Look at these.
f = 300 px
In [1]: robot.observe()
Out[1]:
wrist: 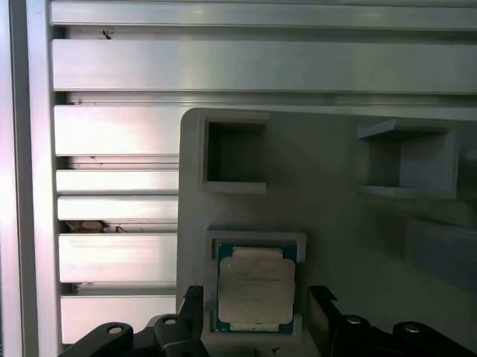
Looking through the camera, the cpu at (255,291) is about 0.166 m away.
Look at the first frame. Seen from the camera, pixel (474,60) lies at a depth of 0.185 m.
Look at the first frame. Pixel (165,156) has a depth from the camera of 0.182 m.
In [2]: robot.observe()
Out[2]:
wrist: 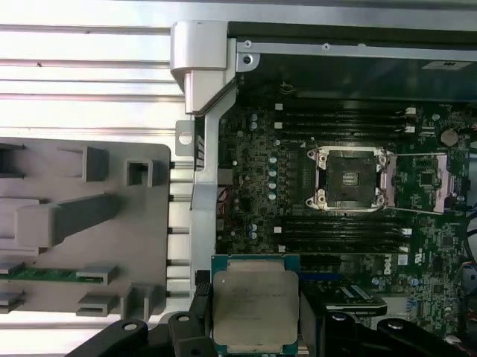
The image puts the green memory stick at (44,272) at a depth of 0.337 m.
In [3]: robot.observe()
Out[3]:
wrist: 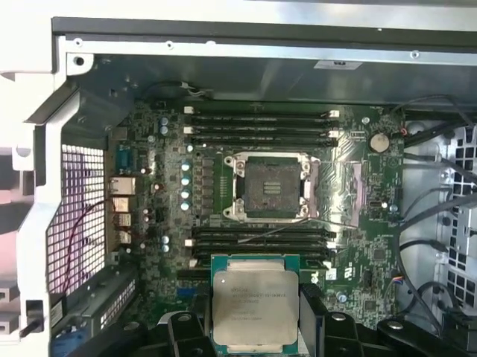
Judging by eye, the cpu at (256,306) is 0.148 m from the camera.
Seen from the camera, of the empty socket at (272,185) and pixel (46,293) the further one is the empty socket at (272,185).
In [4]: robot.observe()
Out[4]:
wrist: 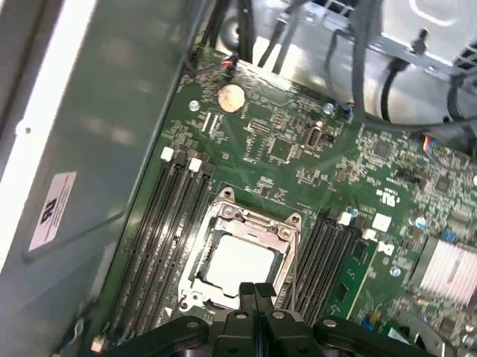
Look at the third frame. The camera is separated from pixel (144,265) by 0.322 m.
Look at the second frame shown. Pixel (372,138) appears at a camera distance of 0.341 m.
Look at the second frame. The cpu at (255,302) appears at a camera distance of 0.147 m.
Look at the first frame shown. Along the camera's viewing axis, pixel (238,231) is 0.168 m out.
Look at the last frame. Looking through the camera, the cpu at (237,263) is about 0.222 m away.
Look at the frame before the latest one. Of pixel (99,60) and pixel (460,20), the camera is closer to pixel (460,20).
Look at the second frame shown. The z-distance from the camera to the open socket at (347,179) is 0.342 m.
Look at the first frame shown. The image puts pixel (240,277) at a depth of 0.166 m.
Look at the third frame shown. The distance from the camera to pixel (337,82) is 0.247 m.
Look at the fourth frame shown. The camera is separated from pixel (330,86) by 0.238 m.
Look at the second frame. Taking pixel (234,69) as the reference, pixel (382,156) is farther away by 0.149 m.
